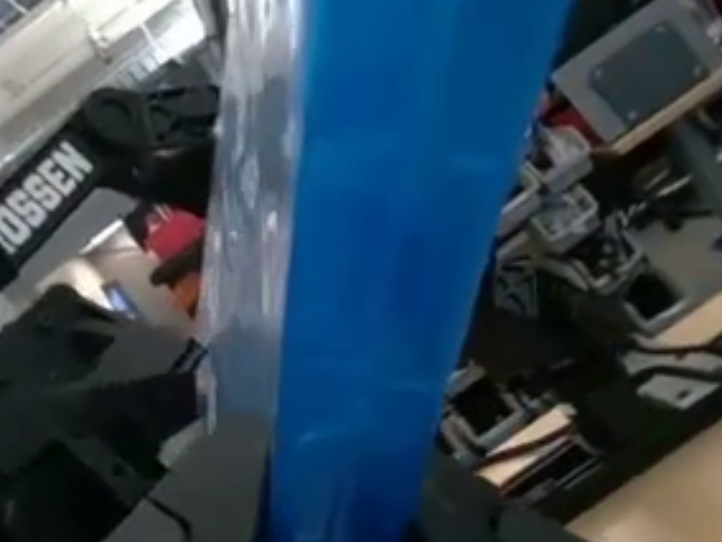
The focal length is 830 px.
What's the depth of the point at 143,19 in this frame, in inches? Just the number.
146.6
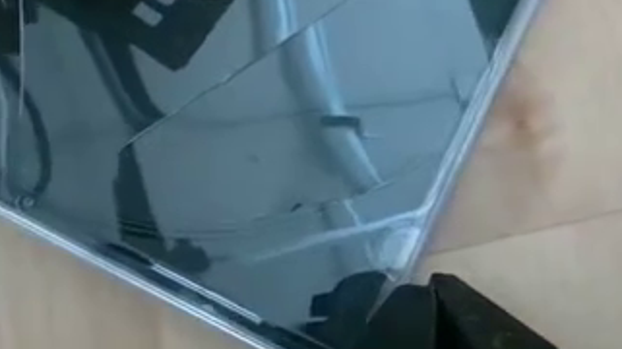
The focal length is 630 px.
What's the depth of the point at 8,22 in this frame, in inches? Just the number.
5.6
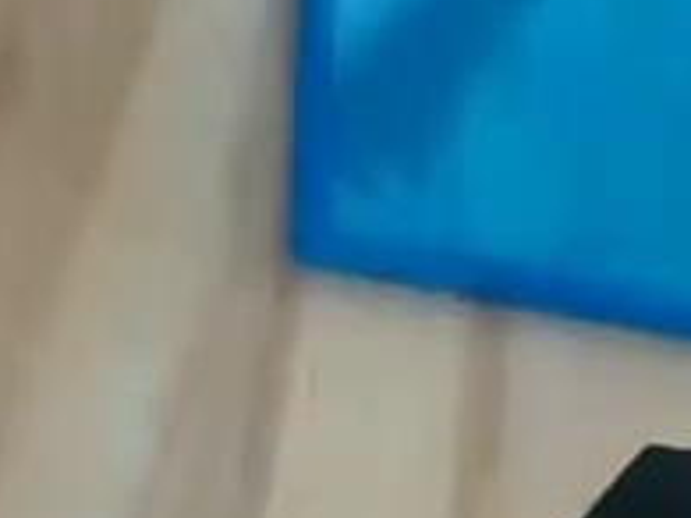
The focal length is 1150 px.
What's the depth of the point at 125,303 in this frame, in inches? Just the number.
9.3
